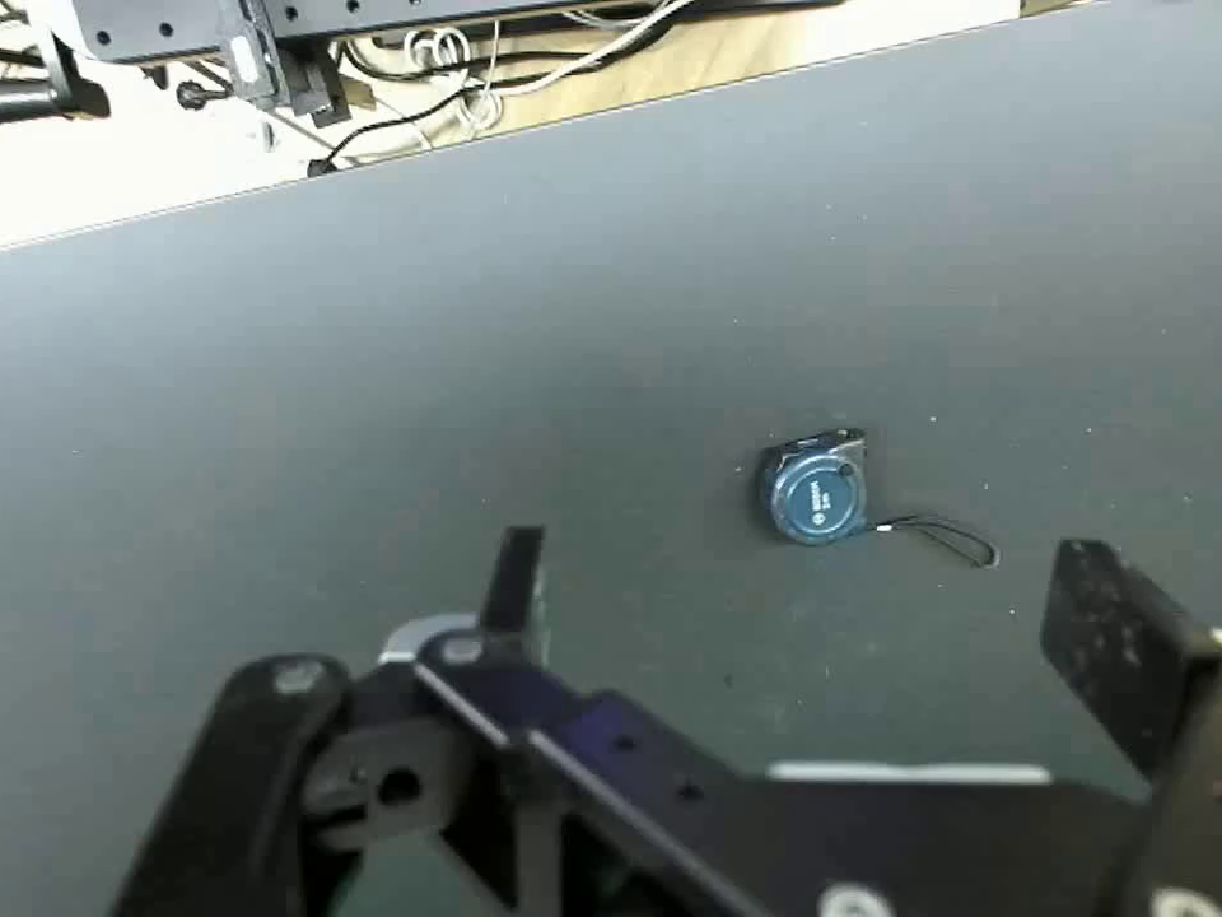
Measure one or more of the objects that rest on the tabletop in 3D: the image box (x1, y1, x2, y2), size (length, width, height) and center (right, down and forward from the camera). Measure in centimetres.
1. blue tape measure: [760, 428, 1001, 568], [13.8, 6.4, 3.5], [15.6, 1.7, 55.4] cm

